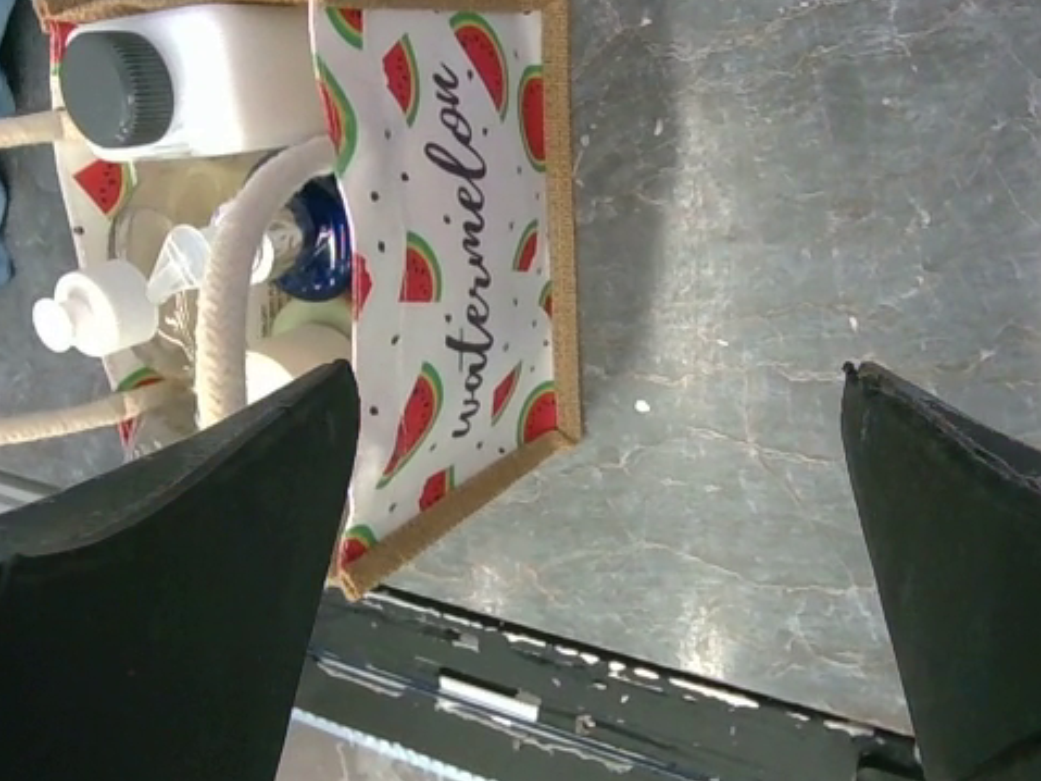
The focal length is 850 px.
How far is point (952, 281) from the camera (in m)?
0.339
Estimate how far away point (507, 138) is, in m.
0.353
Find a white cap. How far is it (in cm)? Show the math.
Pixel: (101, 314)
Opposite edges: (78, 271), (107, 353)
Size in pixels = √((107 - 78)² + (353 - 271)²) = 87 px
Actual size ≈ 2.9 cm
Depth = focal length · actual size / size in pixels = 850 · 2.9 / 87 = 28.3 cm
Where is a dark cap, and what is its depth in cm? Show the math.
Pixel: (116, 81)
Opposite edges: (117, 31), (117, 149)
Size in pixels = 149 - 31 = 118 px
Actual size ≈ 3.5 cm
Depth = focal length · actual size / size in pixels = 850 · 3.5 / 118 = 25.2 cm
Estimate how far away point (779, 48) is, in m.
0.343
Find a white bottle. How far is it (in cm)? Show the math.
Pixel: (203, 77)
Opposite edges: (180, 9), (199, 155)
Size in pixels = √((199 - 180)² + (155 - 9)²) = 147 px
Actual size ≈ 4.4 cm
Depth = focal length · actual size / size in pixels = 850 · 4.4 / 147 = 25.4 cm
